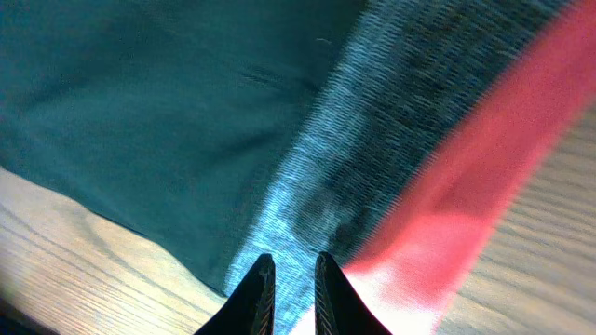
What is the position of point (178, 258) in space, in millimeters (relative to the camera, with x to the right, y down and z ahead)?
(-74, 59, 192)

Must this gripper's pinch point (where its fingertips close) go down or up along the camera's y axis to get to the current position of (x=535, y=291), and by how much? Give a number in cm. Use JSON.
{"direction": "down", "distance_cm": 1.9}

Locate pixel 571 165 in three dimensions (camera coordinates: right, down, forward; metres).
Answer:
(0.101, 0.000, 0.109)

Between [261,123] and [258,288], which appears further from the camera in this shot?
[261,123]

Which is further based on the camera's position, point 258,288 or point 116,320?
point 116,320

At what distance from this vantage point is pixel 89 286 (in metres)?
0.240

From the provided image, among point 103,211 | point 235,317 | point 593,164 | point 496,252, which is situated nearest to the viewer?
point 235,317

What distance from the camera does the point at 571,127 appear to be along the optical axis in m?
0.106

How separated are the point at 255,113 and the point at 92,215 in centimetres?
15.0

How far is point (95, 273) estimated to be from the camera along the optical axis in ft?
0.758

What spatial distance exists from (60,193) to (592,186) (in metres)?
0.292

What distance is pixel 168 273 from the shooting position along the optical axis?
20.3cm

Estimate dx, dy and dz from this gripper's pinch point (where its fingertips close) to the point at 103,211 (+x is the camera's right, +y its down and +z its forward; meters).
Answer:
(-0.128, -0.004, 0.107)

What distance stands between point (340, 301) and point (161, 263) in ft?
0.570

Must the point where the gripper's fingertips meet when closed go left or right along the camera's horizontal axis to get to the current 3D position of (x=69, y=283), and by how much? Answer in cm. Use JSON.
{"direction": "left", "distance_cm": 18.8}

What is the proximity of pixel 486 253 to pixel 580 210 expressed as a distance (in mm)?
37

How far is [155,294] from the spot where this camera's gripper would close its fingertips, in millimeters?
167

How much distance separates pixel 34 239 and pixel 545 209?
33.5 cm

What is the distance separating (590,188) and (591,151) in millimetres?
14

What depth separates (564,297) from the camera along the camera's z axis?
0.413 feet

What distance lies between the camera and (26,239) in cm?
24.5

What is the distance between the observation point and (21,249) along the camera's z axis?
254 mm

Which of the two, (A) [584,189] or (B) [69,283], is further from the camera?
(B) [69,283]

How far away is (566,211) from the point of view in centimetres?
11.5

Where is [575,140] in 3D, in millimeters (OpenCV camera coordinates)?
(100, -9, 106)

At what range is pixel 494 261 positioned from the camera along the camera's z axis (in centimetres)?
13.0

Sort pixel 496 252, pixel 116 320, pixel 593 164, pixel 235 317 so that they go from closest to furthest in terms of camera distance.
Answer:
pixel 235 317, pixel 593 164, pixel 496 252, pixel 116 320
